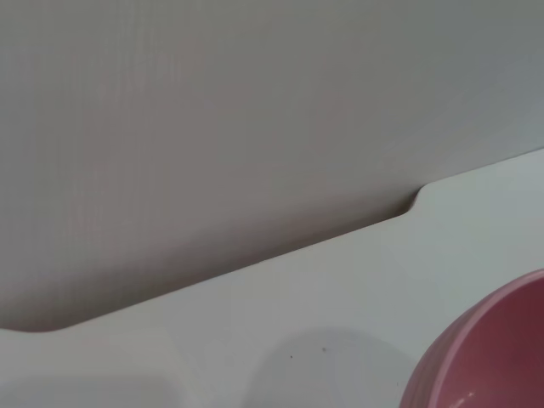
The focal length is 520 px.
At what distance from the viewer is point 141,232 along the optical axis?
1.080ft

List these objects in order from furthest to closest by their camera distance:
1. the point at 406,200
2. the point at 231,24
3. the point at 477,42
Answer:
1. the point at 406,200
2. the point at 477,42
3. the point at 231,24

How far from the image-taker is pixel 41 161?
0.252 meters

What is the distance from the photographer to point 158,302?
34.8 cm

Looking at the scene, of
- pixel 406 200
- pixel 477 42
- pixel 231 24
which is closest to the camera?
pixel 231 24

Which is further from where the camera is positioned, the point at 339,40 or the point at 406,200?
the point at 406,200

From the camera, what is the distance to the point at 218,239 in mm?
381

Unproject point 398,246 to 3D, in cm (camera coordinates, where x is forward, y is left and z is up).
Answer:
(43.4, -11.0, -3.3)

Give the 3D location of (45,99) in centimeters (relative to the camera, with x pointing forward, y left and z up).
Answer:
(22.9, 9.7, 4.7)

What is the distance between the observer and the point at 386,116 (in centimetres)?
37.8

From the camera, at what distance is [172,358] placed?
1.051ft

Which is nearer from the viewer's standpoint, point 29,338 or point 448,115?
point 29,338

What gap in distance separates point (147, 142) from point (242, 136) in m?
0.061

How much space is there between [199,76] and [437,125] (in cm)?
23.9

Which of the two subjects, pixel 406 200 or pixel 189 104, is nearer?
pixel 189 104

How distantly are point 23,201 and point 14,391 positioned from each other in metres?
0.108

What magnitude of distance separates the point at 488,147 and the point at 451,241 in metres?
0.122

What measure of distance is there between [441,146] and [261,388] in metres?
0.267

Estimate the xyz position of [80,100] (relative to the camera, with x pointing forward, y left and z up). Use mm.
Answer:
(238, 85, 48)

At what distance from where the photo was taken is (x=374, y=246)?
16.84 inches

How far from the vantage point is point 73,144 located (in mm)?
253

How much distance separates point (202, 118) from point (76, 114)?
0.224 feet

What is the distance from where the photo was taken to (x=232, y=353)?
33.2 cm
